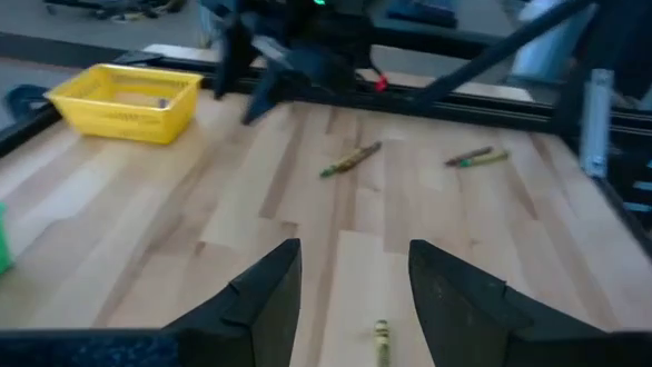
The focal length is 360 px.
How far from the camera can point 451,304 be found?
0.078 m

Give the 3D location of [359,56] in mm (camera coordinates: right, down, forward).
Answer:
(52, -196, 559)

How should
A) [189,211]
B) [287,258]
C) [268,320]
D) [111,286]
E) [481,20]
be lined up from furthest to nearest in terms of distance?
[481,20] > [189,211] > [111,286] > [287,258] > [268,320]

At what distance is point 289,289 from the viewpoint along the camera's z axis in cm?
8.2

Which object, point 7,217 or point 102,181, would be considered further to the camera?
point 102,181

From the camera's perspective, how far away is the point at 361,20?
0.516 m

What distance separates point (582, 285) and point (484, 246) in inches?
3.56

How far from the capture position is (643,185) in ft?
1.899

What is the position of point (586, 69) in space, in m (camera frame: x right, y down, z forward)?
(0.370, -0.162, 0.512)

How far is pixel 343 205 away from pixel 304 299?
5.06 inches

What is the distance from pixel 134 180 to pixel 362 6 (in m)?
0.375

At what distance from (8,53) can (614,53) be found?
362.8cm

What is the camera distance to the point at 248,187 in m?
0.408

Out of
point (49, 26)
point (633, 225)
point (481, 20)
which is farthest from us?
point (49, 26)

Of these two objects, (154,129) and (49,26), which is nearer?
(154,129)

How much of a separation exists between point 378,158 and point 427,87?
171mm

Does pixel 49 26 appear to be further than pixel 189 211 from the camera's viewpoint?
Yes

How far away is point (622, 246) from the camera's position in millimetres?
378

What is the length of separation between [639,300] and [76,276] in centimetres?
49.8

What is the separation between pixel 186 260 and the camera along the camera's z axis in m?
0.320

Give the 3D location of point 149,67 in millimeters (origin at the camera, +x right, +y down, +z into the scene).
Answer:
(-305, -201, 622)

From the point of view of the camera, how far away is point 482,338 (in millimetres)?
66

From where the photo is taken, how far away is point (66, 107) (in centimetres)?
43.0
